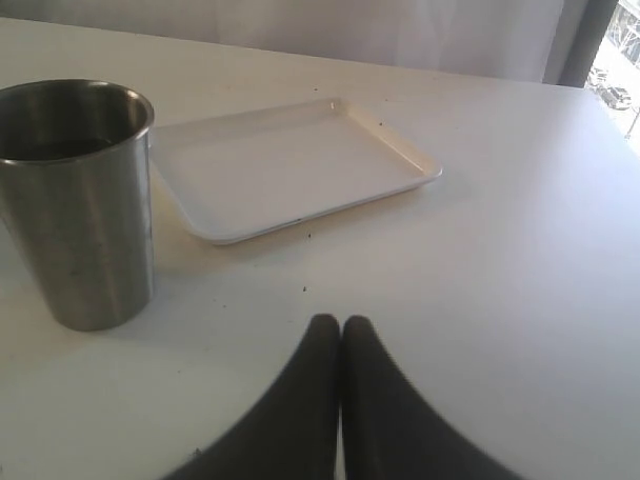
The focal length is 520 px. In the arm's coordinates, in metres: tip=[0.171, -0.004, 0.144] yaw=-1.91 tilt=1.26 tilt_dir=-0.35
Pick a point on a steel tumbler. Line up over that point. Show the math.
Steel tumbler: pixel (79, 201)
Where the gripper would land: below the picture
Gap right in the picture ≈ -0.118 m
Gap up in the picture ≈ 0.126 m
Picture right, in the arm's axes = (cos(yaw), sin(yaw)) = (cos(-1.91), sin(-1.91)) = (-0.333, -0.943)
Picture up, in the arm's axes = (-sin(yaw), cos(yaw)) = (0.943, -0.333)
Move = gap right * picture right + gap up * picture up = -0.118 * (-0.333, -0.943) + 0.126 * (0.943, -0.333) = (0.158, 0.069) m
Goal = tip + move = (0.171, -0.004) + (0.158, 0.069) = (0.329, 0.065) m
Distance to move = sqrt(0.158^2 + 0.069^2) = 0.172 m
Lined up before the move (within 0.02 m)? 0.172 >= 0.02, so no
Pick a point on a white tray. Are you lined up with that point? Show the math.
White tray: pixel (290, 164)
Where the gripper would land: below the picture
Gap right in the picture ≈ -0.032 m
Gap up in the picture ≈ 0.341 m
Picture right, in the arm's axes = (cos(yaw), sin(yaw)) = (cos(-1.91), sin(-1.91)) = (-0.333, -0.943)
Picture up, in the arm's axes = (-sin(yaw), cos(yaw)) = (0.943, -0.333)
Move = gap right * picture right + gap up * picture up = -0.032 * (-0.333, -0.943) + 0.341 * (0.943, -0.333) = (0.332, -0.083) m
Goal = tip + move = (0.171, -0.004) + (0.332, -0.083) = (0.503, -0.087) m
Distance to move = sqrt(0.332^2 + (-0.083)^2) = 0.342 m
Lined up (within 0.02 m)? 0.342 >= 0.02, so no
